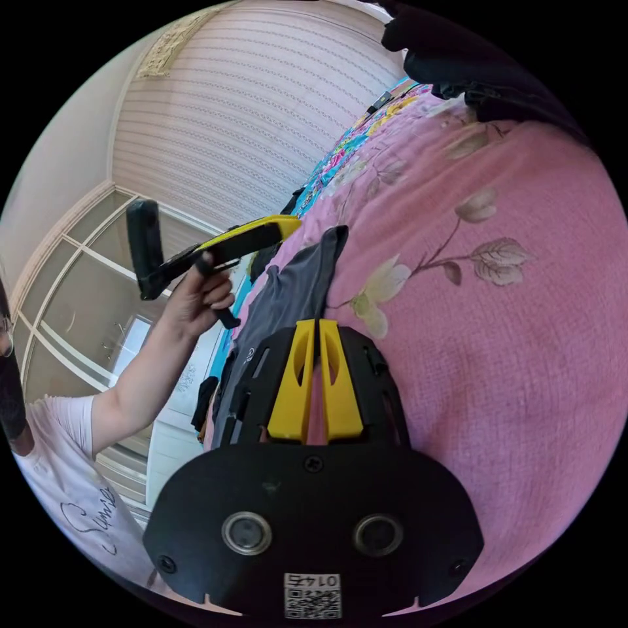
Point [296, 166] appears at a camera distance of 1303 millimeters.
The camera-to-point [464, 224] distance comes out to 79 millimeters.
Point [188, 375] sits 1161 millimeters from the camera.
